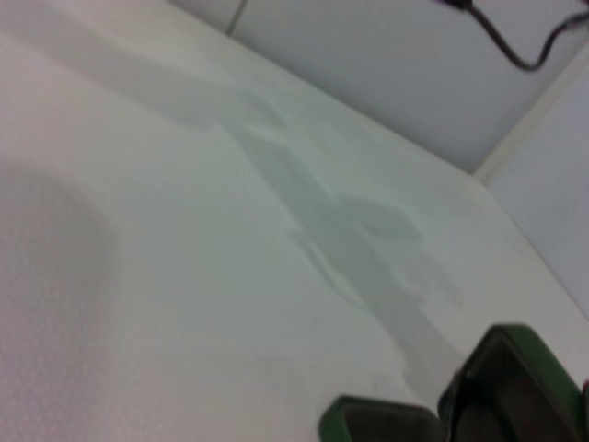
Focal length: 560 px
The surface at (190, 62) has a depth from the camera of 47.0 centimetres.
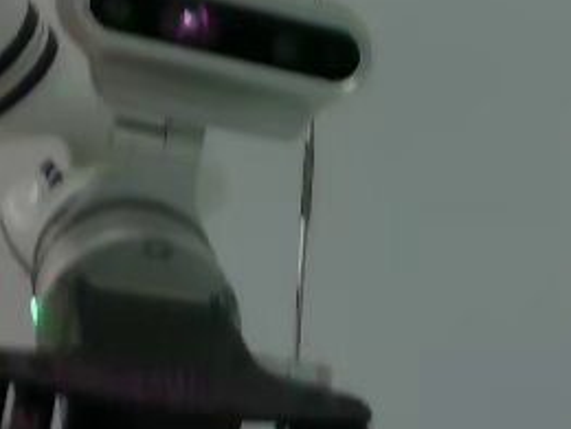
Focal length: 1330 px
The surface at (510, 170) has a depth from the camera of 72.7 centimetres.
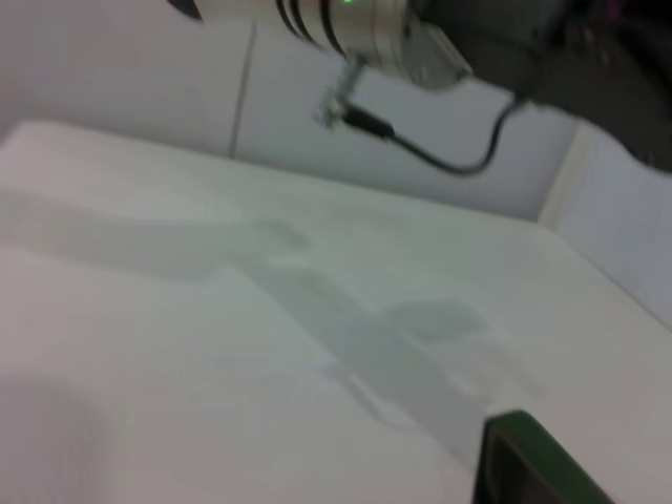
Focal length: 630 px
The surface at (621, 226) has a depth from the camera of 64.1 centimetres.
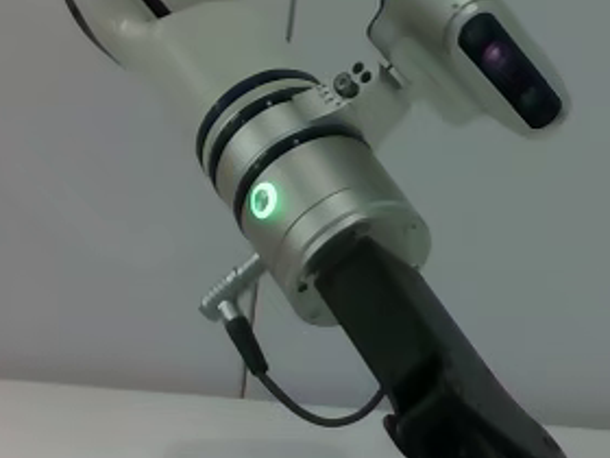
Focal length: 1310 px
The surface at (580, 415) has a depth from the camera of 80.6 centimetres.
